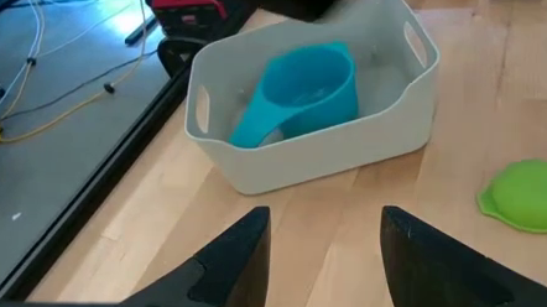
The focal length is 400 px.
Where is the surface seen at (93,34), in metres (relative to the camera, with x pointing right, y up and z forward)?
(-1.405, 0.934, 3.163)

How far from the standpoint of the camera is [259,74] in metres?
0.41

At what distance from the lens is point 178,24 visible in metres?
2.31

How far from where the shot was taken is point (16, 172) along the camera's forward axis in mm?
2174

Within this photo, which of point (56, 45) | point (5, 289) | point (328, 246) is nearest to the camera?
point (328, 246)

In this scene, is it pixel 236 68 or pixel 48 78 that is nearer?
pixel 236 68

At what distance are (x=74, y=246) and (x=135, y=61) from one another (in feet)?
8.02

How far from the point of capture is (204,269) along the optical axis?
0.07 metres

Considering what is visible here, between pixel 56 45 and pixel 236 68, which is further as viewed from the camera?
pixel 56 45

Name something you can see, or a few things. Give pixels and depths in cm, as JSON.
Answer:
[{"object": "light blue cup", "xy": [302, 92], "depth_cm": 39.7}, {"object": "pale grey basket", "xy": [383, 135], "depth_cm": 29.5}]

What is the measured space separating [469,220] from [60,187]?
2062 mm

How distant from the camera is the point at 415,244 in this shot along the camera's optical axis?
0.08 meters

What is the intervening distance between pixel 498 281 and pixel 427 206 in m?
0.24

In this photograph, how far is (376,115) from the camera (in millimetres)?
276

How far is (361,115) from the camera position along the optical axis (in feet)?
1.25

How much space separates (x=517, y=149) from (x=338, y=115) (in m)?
0.14

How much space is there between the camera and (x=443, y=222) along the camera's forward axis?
280mm

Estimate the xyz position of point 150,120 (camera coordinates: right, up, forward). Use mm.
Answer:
(-138, 37, 456)
